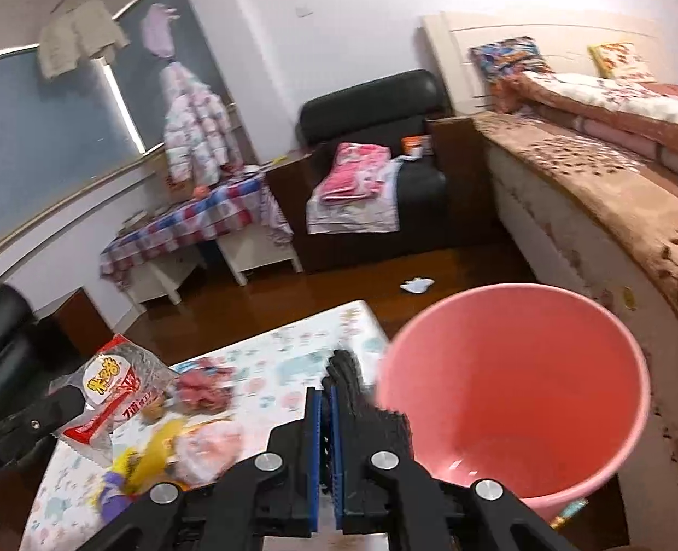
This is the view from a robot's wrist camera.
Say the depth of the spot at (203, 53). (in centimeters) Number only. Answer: 176.5
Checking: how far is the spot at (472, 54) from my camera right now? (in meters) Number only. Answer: 1.416
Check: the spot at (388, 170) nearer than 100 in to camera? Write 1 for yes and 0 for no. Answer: 1
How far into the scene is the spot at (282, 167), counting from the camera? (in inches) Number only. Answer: 54.3
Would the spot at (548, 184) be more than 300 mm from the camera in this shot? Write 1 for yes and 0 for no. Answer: 1
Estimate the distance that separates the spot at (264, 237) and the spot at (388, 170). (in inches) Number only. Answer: 26.6
